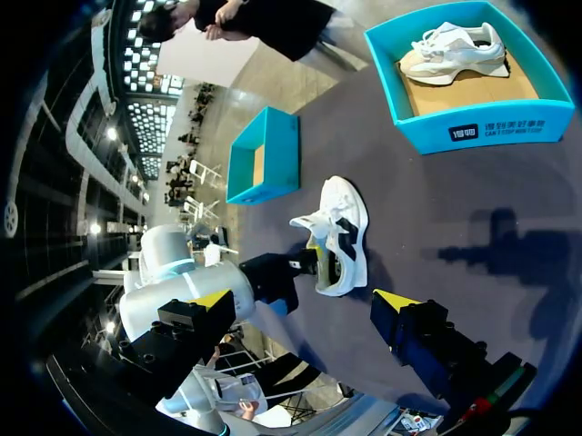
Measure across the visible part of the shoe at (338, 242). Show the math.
Physical size ≈ 22.4 cm
Opposite edges: (321, 198), (355, 286)
Apparent size = √((355 − 321)² + (286 − 198)²) = 94 px
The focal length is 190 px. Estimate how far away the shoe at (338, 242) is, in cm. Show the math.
Distance = focal length × physical size ÷ apparent size = 190 × 22.4 ÷ 94 = 45.3 cm
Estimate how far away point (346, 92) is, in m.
0.484
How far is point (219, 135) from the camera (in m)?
4.543
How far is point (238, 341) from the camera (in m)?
3.346
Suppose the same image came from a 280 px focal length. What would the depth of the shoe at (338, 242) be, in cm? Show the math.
Distance = focal length × physical size ÷ apparent size = 280 × 22.4 ÷ 94 = 66.7 cm
